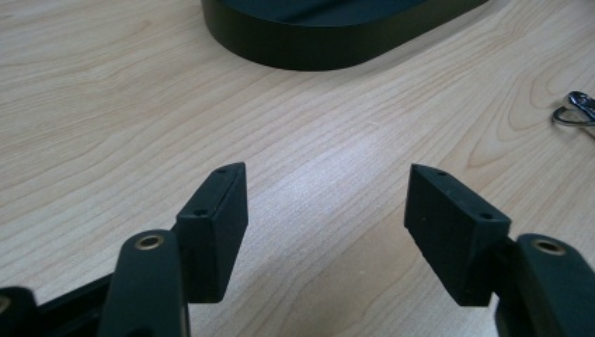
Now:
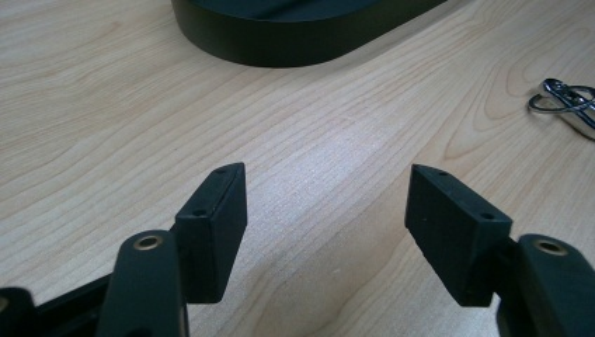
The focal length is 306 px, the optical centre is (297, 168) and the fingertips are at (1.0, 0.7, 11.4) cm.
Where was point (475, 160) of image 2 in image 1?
[498, 170]
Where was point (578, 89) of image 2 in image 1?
out of view
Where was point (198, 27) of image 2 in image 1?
[225, 28]
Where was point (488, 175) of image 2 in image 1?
[512, 185]
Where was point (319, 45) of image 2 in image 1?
[344, 50]
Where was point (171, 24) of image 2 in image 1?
[200, 24]
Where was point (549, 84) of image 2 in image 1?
[574, 97]
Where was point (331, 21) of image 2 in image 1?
[358, 27]
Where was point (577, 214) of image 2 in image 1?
out of view
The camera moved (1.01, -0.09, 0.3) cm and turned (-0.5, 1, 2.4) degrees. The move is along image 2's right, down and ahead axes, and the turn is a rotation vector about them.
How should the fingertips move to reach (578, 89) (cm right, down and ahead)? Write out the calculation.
Match in image 1: out of view, so can't triangulate
Depth by eye: about 17.9 cm
Right of the camera: about 16.6 cm
Down from the camera: about -4.7 cm
From the fingertips = (right, down, depth) - fingertips = (16.6, -4.7, 17.9) - (1.0, 0.7, 11.4) = (15.6, -5.4, 6.5) cm
If I closed now, would that point be between the fingertips? no
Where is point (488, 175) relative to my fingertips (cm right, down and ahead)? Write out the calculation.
Match in image 1: (512, 185)
Lens distortion: small
Without the rotation = (512, 185) rotated by (0.5, -1, -2.4) degrees = (505, 173)
Disparity in x = 505 - 488 = 17 px
Pixels from centre = 505 - 297 = 208 px
Depth = (focal length * move right - pixels from centre * move ahead) / disparity = (306 * 1.01 - 208 * 0.3) / 17 = (309.06 - 62.4) / 17 = 246.66 / 17 = 14.5 cm
Right of the camera = (x - centre x) * depth / focal length = (488 - 297) * 14.5 / 306 = 9.1 cm
Down from the camera = (y - centre y) * depth / focal length = (175 - 168) * 14.5 / 306 = 0.3 cm
From the fingertips = (right, down, depth) - fingertips = (9.1, 0.3, 14.5) - (1.0, 0.7, 11.4) = (8.1, -0.4, 3.1) cm
If I closed now, would that point be between the fingertips? no
